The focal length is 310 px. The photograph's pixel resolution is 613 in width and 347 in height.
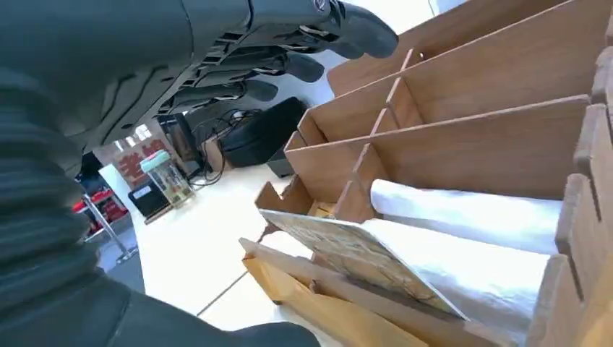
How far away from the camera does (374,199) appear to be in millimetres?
173

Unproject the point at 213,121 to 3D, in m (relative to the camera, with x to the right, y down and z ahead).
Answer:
(-0.350, -0.203, 1.087)

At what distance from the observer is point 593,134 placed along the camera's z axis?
0.300ft

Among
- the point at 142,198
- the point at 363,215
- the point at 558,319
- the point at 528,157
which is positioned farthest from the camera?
the point at 142,198

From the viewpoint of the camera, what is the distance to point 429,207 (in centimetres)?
14.7

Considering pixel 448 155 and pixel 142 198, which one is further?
pixel 142 198

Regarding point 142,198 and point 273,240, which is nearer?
point 273,240

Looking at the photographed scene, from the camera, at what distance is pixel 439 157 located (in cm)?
15.2

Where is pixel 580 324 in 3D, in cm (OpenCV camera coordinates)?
(7.4, 4.0, 8.6)

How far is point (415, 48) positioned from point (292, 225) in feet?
0.529

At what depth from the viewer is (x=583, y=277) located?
8.7cm

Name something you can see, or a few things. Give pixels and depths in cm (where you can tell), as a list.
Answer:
- white wrapped cards (463, 210): 13.6 cm
- patterned card (354, 256)

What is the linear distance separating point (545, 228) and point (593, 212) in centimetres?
2.1

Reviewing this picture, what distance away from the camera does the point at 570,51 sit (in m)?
0.133

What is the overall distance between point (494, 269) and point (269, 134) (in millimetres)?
761

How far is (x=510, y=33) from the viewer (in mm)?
144

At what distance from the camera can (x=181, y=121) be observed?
112.8 cm
